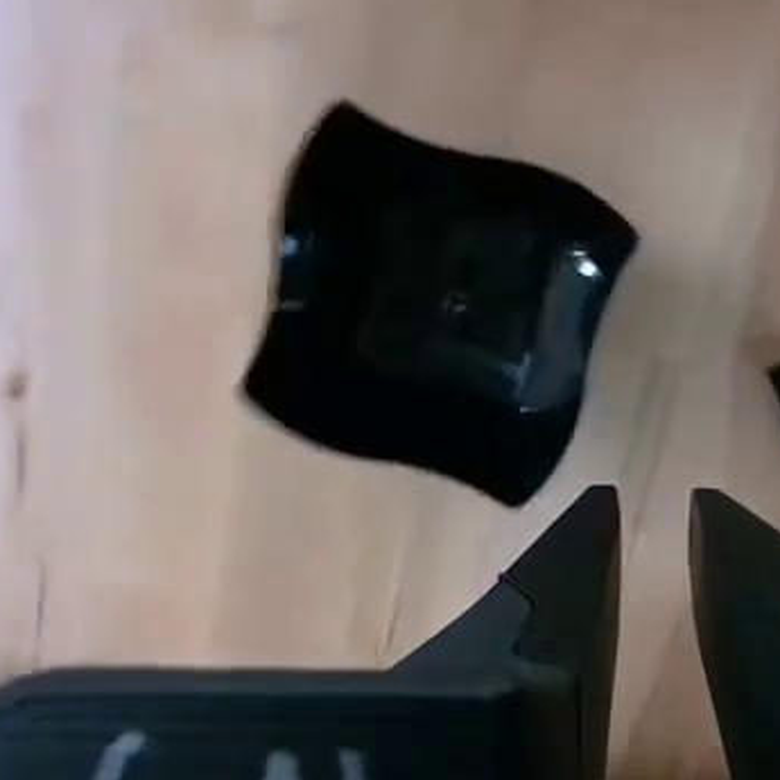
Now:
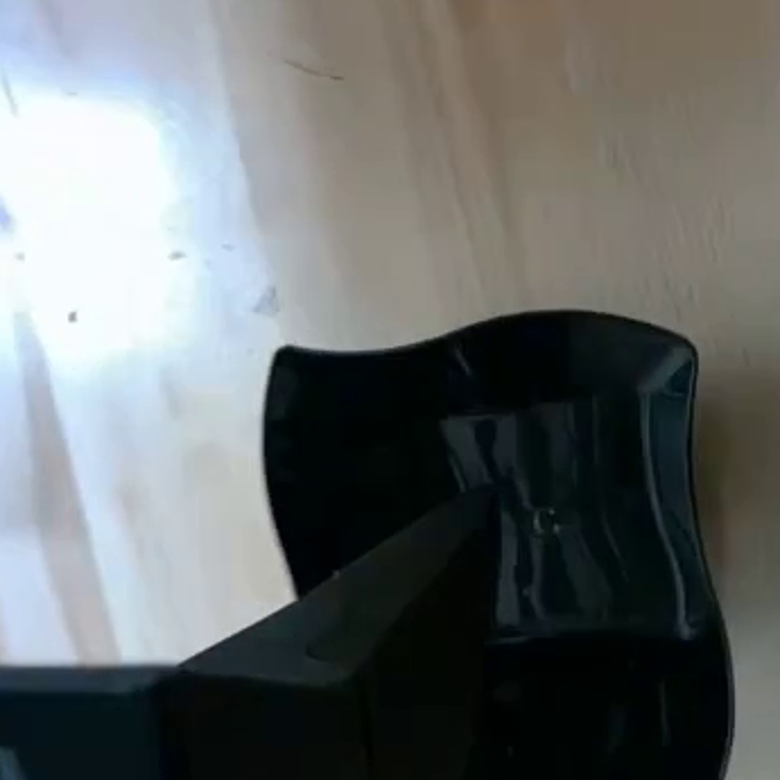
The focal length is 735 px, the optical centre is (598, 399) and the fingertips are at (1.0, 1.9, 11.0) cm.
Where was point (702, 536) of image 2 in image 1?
[588, 358]
